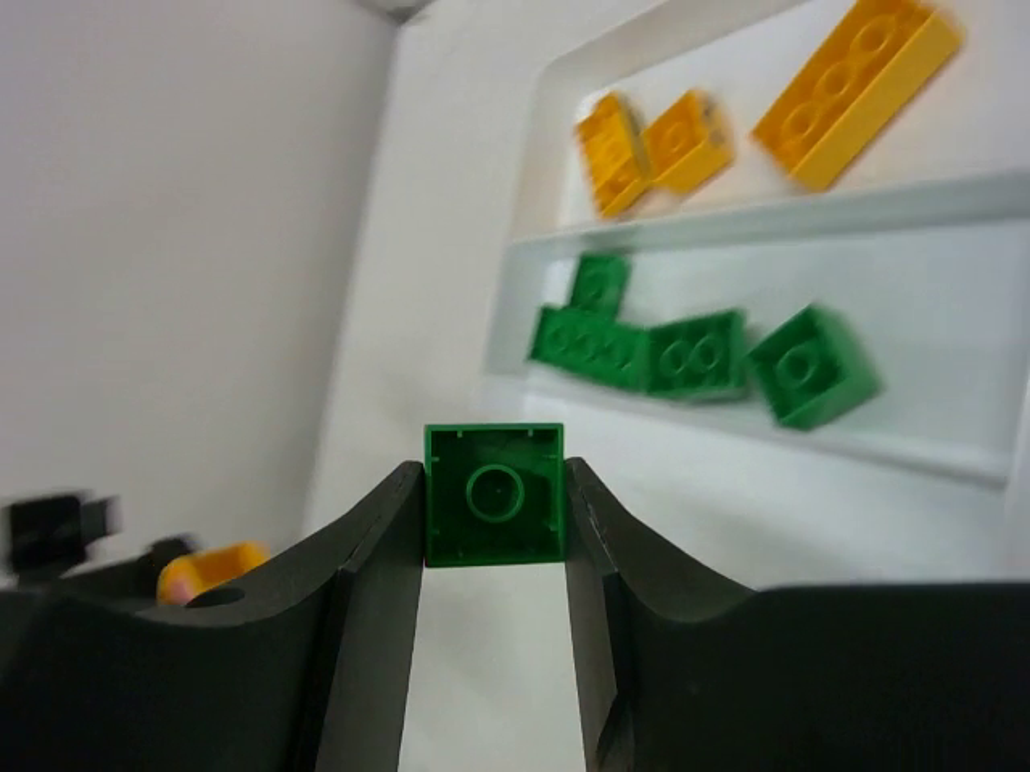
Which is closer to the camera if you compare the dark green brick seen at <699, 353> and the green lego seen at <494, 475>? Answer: Should be the green lego.
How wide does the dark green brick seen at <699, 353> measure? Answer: Approximately 3.4 cm.
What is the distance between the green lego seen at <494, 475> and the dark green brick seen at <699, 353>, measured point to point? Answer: They're about 14.0 cm apart.
